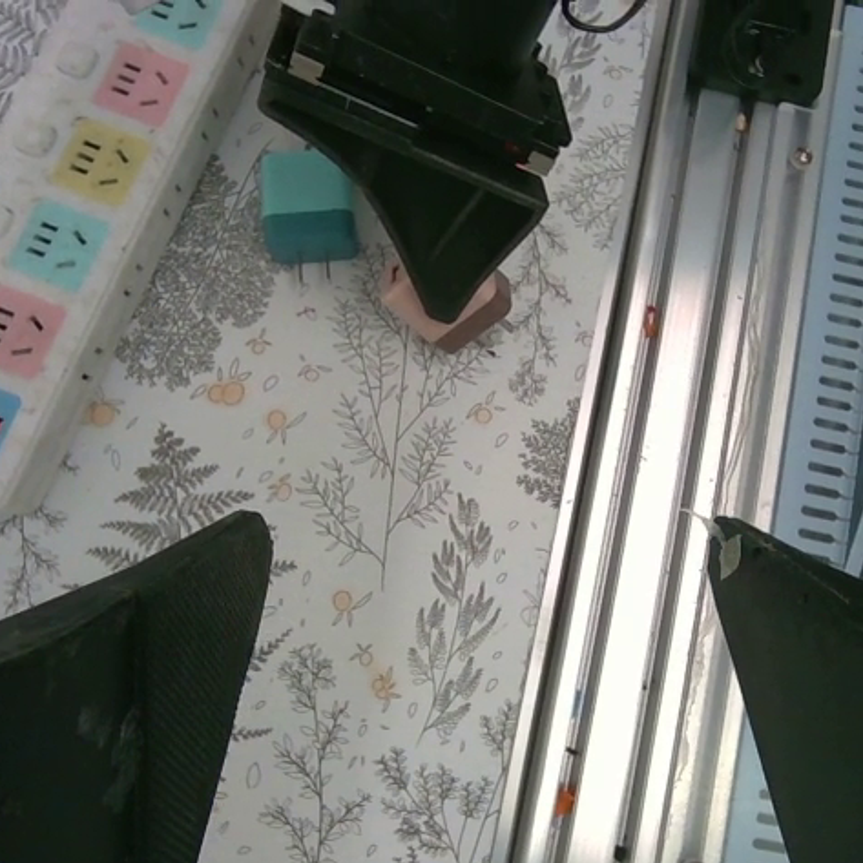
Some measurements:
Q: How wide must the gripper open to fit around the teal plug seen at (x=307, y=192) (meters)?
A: 0.04
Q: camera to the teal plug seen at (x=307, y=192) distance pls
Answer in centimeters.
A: 32
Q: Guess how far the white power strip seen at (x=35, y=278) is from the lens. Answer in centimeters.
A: 31
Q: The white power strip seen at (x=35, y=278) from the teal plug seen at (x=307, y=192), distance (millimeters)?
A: 123
